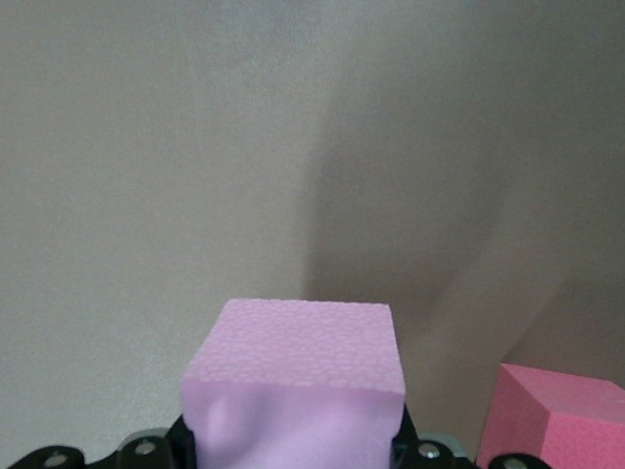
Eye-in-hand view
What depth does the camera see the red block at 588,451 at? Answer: about 17.7 cm
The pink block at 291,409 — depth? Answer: about 12.0 cm
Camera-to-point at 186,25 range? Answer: about 22.4 cm
